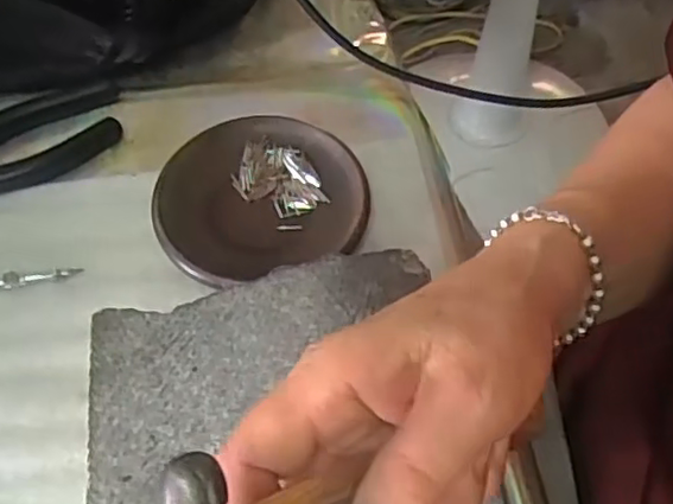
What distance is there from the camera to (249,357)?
296 millimetres

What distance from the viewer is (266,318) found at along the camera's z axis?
1.009 feet

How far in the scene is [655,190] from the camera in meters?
0.30

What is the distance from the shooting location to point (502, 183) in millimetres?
1072

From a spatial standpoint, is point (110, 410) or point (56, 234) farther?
point (56, 234)

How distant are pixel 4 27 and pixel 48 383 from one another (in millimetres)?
244

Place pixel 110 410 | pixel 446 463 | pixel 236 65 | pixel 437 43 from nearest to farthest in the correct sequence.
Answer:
pixel 446 463 < pixel 110 410 < pixel 236 65 < pixel 437 43

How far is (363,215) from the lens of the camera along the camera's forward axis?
389mm

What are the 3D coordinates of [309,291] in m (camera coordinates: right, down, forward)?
(-0.012, 0.017, 0.316)

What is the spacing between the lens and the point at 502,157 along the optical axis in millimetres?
1068

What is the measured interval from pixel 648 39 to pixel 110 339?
1.22m

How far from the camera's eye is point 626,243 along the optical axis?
0.977 feet

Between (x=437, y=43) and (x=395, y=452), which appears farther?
(x=437, y=43)

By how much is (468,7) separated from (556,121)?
37.5 cm

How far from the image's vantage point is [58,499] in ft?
1.04

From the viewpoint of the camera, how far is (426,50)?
1.26 metres

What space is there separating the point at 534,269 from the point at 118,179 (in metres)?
0.26

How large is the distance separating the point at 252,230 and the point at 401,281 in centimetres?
10.9

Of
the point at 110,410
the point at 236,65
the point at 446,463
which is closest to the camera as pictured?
the point at 446,463

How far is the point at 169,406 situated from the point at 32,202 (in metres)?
0.18

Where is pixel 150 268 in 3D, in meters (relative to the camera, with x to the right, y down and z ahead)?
(-0.098, 0.009, 0.378)

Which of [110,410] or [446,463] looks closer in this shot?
[446,463]

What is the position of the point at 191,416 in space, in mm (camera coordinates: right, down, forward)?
(-56, 64, 281)
